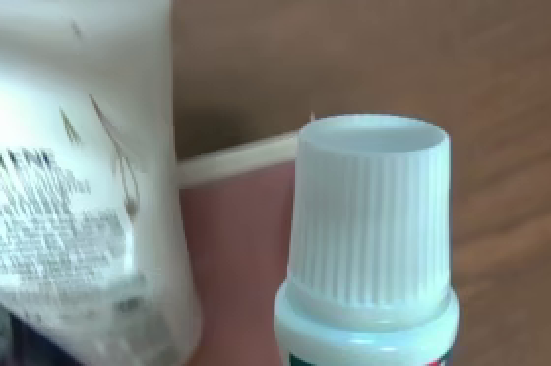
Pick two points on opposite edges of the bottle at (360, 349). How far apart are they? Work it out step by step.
Physical size ~ 1.8 cm
Endpoints: (282, 349), (449, 349)
Size in pixels = 449 - 282 = 167 px
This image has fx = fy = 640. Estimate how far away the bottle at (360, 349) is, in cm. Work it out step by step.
Depth = focal length * physical size / size in pixels = 640 * 1.8 / 167 = 6.9 cm
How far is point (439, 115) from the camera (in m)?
0.341
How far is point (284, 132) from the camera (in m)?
0.326
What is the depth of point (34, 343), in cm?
19.9
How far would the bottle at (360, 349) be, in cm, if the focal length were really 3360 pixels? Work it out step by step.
Depth = focal length * physical size / size in pixels = 3360 * 1.8 / 167 = 36.2 cm
